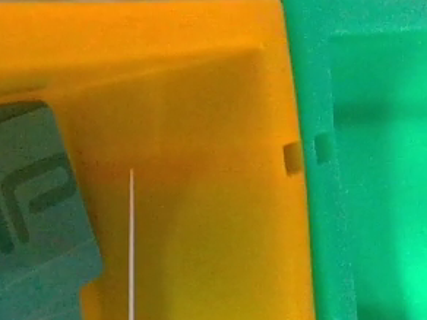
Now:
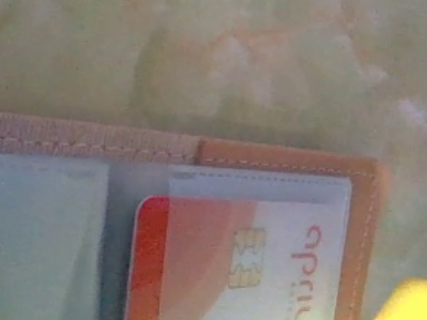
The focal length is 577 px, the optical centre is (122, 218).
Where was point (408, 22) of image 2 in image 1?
out of view
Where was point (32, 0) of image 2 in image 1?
out of view
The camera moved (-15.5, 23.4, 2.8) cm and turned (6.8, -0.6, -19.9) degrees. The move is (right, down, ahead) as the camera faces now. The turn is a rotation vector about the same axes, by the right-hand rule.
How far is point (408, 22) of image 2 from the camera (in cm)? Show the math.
In image 1: out of view, so can't triangulate
Depth by eye ≈ 14.1 cm
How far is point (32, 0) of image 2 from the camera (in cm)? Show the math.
In image 1: out of view, so can't triangulate
Depth by eye ≈ 8.5 cm
